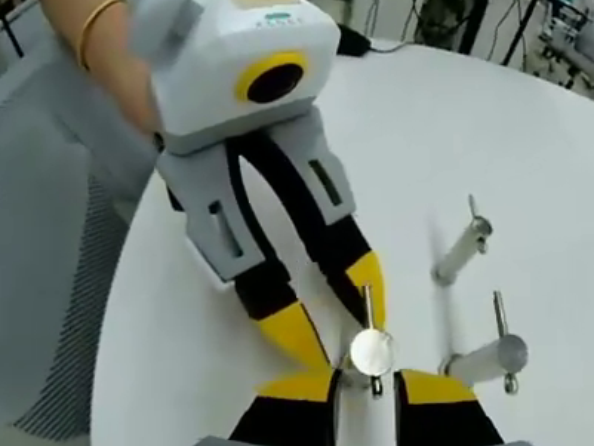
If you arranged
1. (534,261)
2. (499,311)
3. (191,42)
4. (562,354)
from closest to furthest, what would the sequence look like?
(191,42), (499,311), (562,354), (534,261)

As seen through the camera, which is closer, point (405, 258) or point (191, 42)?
point (191, 42)

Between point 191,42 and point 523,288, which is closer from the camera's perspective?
point 191,42

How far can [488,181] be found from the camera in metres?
0.251

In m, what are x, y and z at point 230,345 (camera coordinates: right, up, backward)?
(-0.043, -0.073, -0.178)

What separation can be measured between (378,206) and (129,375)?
8.56 inches

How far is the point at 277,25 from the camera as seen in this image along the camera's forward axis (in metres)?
0.085

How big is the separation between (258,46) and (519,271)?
0.234 metres

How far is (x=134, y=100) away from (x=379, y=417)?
8.65 inches

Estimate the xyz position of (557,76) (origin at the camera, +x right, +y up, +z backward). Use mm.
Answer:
(2185, 1353, -1811)

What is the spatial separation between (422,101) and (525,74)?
292 millimetres

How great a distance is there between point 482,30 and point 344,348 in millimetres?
2055

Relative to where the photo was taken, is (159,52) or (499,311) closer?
(159,52)

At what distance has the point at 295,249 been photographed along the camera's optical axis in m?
0.215

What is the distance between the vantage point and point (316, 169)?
0.527 ft

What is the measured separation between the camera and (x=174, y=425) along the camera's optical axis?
5.87 inches

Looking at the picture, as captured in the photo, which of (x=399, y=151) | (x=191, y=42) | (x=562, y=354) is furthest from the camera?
(x=399, y=151)

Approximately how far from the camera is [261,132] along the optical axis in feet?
0.490

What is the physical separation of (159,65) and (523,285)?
0.265 m

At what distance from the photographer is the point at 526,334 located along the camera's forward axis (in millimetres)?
169

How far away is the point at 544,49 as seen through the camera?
1.842m

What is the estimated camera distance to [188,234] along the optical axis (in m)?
0.130

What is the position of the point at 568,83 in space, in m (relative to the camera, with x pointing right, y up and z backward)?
(2.056, 1.165, -1.599)
